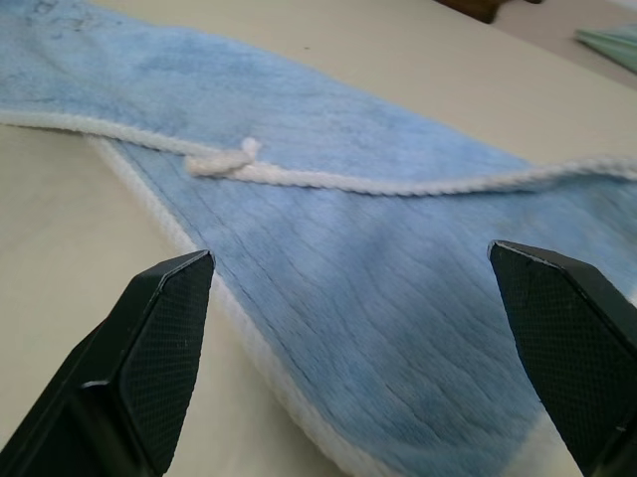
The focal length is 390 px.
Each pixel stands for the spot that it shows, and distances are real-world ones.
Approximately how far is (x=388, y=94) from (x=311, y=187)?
115mm

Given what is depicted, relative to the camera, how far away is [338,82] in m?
0.280

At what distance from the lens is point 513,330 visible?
9.2cm

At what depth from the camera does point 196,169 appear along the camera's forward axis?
0.204 meters

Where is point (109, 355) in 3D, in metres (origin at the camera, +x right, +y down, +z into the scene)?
(-0.031, 0.018, 0.059)

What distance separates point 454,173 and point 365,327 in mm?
118

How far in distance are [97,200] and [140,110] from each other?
0.074m

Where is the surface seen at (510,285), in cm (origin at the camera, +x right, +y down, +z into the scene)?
(4.7, 1.1, 9.4)

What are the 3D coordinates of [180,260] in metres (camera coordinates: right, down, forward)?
(-0.031, 0.005, 0.091)

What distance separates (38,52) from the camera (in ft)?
0.867

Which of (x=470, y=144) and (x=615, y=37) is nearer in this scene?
(x=470, y=144)

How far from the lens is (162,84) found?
25.7 centimetres

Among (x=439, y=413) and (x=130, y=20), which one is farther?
(x=130, y=20)

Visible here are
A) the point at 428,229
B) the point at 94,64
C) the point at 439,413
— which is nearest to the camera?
the point at 439,413

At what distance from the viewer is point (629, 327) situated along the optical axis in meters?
0.061

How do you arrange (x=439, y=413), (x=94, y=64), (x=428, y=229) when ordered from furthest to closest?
(x=94, y=64), (x=428, y=229), (x=439, y=413)

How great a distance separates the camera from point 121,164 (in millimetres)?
206

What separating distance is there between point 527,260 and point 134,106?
0.233 meters

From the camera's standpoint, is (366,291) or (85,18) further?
(85,18)

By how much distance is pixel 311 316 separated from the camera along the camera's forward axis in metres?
0.157

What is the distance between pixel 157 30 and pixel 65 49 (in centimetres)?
6.9

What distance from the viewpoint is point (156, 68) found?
271 mm

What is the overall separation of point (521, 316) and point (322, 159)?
15.3 cm
